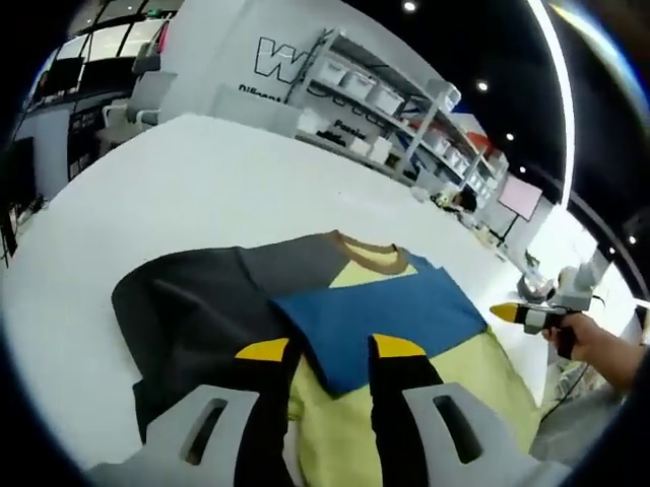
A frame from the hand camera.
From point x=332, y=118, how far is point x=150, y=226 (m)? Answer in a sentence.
The segment joining point x=332, y=118 and point x=150, y=226 has a length of 2.728 meters.

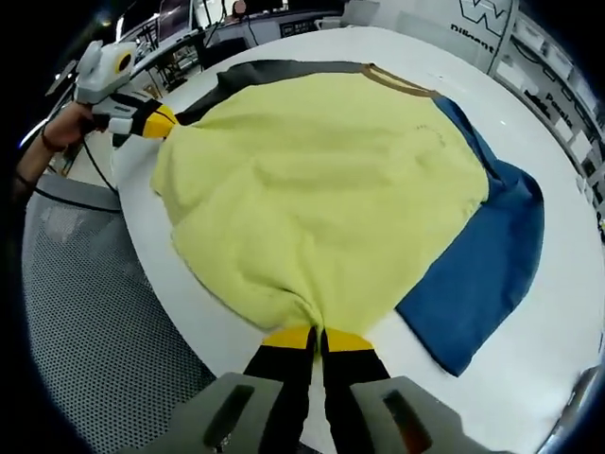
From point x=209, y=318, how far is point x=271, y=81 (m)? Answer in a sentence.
The segment joining point x=209, y=318 and point x=271, y=81 has a length of 0.312 meters.

